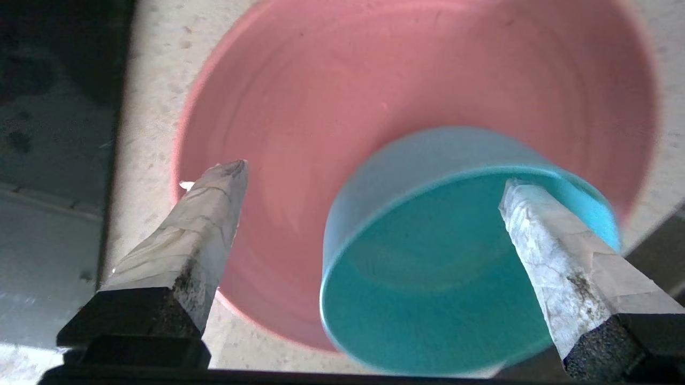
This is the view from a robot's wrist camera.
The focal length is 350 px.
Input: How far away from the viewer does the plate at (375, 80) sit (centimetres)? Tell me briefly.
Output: Approximately 14.2cm.
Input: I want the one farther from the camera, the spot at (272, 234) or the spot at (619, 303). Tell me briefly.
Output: That's the spot at (272, 234).
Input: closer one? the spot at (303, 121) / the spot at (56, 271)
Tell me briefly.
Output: Going with the spot at (303, 121).
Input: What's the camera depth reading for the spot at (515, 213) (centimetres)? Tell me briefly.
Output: Around 11.1cm.
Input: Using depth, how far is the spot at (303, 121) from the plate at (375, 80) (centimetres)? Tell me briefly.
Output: Roughly 3.4cm in a straight line.
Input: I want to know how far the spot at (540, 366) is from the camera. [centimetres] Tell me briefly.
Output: 27.1cm, roughly.
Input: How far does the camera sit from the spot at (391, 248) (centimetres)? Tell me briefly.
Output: 18.0cm from the camera.
